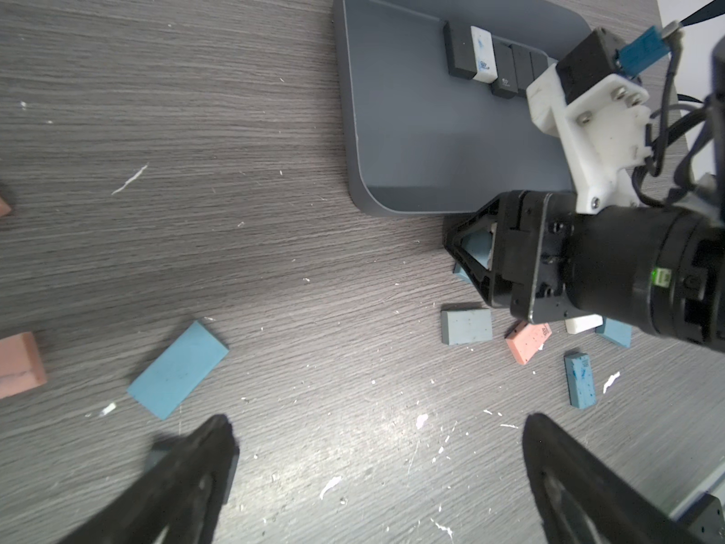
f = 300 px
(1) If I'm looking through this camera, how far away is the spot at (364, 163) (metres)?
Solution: 0.230m
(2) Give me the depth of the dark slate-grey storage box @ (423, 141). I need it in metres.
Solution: 0.252m
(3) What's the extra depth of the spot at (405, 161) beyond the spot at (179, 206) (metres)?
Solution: 0.060m
